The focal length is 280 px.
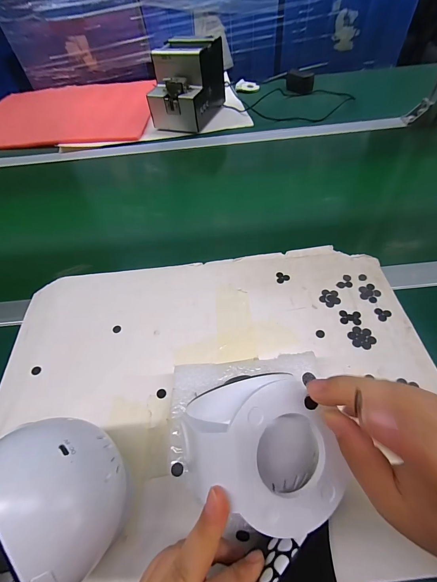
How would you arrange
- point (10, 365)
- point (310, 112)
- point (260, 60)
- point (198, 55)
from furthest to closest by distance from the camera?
point (260, 60), point (310, 112), point (198, 55), point (10, 365)

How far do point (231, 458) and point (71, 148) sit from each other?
0.789 meters

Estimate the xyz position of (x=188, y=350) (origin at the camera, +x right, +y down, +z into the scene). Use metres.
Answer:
(-0.036, 0.072, 0.341)

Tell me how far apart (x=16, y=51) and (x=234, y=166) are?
2.586 ft

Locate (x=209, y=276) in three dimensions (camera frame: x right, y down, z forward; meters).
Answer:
(-0.012, -0.020, 0.404)

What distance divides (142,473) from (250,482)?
0.150 metres

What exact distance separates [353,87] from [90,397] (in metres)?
1.164

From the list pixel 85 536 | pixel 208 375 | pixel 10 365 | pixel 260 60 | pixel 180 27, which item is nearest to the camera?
pixel 85 536

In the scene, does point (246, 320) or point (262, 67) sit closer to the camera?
point (246, 320)

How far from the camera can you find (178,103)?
64.5 cm

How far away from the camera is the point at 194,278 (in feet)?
1.329

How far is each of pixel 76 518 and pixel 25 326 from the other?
0.281 m

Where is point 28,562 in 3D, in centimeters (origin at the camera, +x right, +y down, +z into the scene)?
(-10.5, 15.0, 15.4)

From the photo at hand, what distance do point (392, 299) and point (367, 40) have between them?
1006 mm

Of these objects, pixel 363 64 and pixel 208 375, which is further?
pixel 363 64

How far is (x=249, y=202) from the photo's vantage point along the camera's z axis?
1.222 m

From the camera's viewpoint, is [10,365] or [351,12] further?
[351,12]

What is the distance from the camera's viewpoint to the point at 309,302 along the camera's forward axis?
1.213ft

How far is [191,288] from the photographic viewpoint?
39.7cm

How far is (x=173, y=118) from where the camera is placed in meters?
0.680

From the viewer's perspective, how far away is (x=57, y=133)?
2.577 feet

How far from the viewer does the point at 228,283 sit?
1.297 ft

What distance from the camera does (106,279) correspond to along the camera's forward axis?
0.414m
